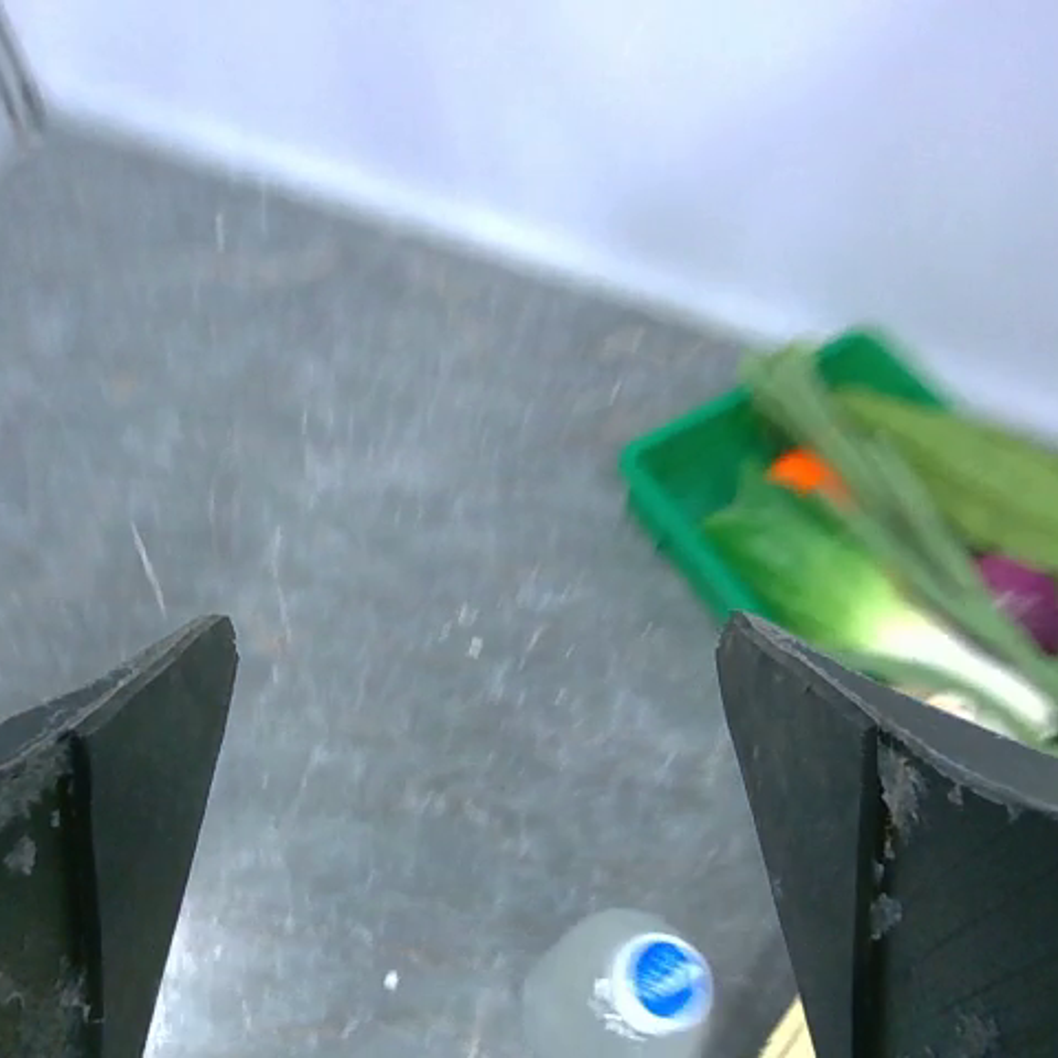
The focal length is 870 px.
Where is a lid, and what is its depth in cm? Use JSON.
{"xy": [657, 979], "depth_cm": 29.5}
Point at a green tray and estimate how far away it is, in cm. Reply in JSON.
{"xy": [682, 468], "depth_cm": 64.0}
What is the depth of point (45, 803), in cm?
8.6
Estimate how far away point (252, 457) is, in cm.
64.9
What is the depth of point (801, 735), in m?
0.11
